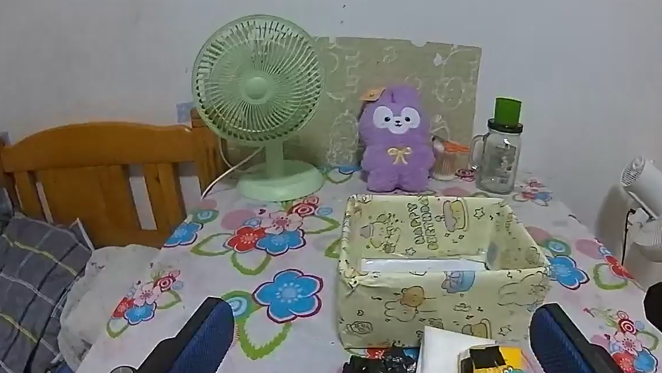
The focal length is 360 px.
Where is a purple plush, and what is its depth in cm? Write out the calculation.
Location: (394, 132)
Edges: (363, 141), (430, 136)
Span in pixels = sqrt((430 - 363)^2 + (141 - 136)^2) = 67 px
True span: about 13.0 cm
Distance = focal length * true span / span in pixels = 360 * 13.0 / 67 = 69.9 cm
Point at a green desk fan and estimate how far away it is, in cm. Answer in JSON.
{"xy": [256, 85], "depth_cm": 48.9}
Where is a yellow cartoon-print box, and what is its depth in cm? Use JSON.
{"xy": [426, 255], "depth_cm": 44.9}
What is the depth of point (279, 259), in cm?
46.5
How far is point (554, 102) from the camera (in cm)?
76.4
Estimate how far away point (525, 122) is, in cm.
78.3
